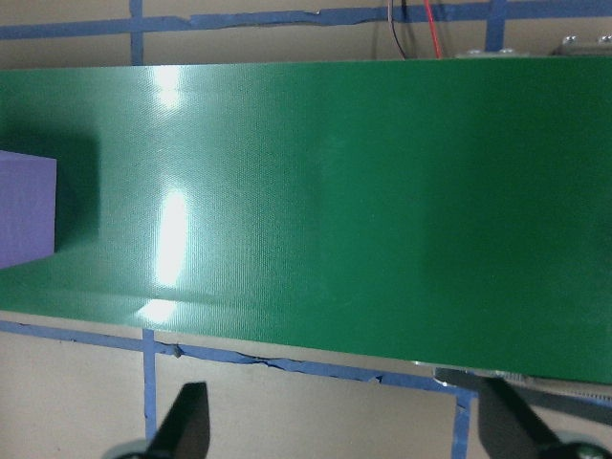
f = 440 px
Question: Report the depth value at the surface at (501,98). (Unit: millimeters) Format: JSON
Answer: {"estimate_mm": 203}

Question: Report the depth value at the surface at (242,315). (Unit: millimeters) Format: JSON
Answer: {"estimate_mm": 246}

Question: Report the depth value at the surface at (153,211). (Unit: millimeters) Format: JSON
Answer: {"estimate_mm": 252}

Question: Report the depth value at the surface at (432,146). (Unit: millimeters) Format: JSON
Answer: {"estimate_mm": 213}

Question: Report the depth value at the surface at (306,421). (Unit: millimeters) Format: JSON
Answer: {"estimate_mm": 327}

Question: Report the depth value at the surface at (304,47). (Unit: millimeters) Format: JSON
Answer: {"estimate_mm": 285}

